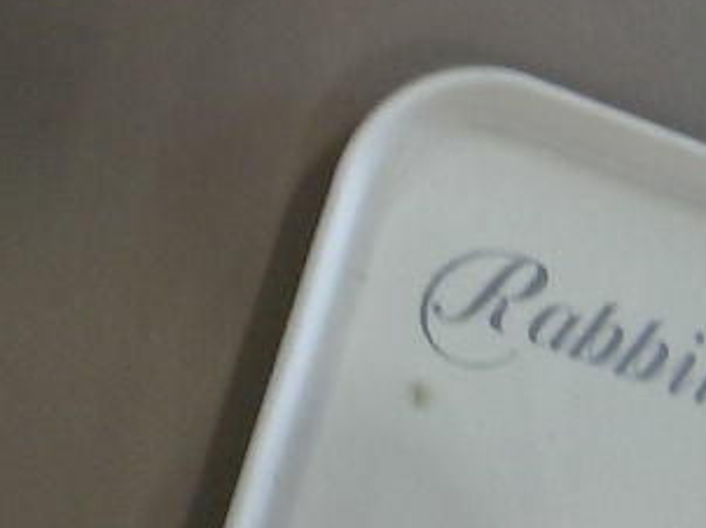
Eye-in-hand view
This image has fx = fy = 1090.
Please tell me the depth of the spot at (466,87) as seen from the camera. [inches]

Somewhere near 9.7 inches.

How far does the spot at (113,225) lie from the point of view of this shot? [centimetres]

Maybe 23.6 centimetres.

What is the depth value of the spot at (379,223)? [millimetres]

249 millimetres.

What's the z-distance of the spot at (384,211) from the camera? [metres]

About 0.249 metres from the camera.

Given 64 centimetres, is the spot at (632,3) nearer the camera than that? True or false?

true

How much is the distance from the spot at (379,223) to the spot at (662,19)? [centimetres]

~8.6 centimetres

